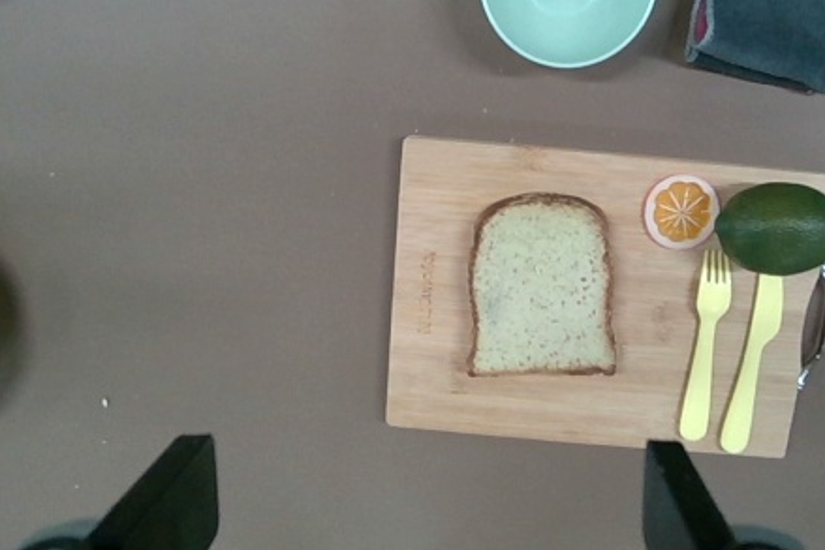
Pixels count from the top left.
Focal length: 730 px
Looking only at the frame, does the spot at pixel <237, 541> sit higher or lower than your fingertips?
Lower
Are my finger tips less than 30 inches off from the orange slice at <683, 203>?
Yes
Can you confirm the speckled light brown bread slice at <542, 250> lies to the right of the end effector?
Yes
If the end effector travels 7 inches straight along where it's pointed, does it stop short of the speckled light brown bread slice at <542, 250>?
Yes
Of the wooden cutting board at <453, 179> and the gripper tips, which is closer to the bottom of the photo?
The gripper tips
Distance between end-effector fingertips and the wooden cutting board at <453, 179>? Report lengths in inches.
15.6
